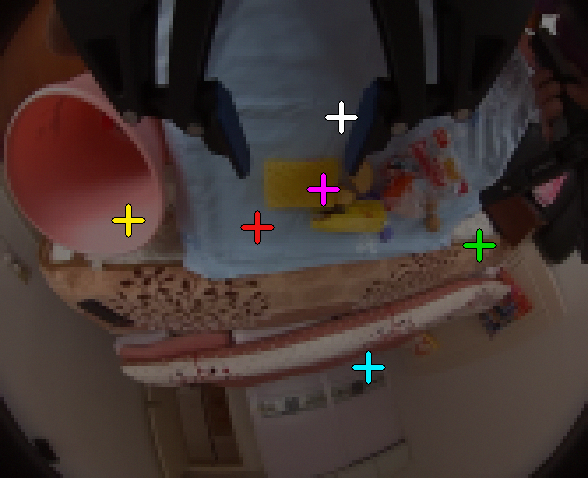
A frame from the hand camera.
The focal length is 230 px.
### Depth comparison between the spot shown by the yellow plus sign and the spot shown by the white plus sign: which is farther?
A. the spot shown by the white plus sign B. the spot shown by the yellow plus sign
B

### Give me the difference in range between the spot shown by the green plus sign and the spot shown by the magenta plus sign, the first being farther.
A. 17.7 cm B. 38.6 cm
B

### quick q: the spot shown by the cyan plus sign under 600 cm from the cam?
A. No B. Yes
B

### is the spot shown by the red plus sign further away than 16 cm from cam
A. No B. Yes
B

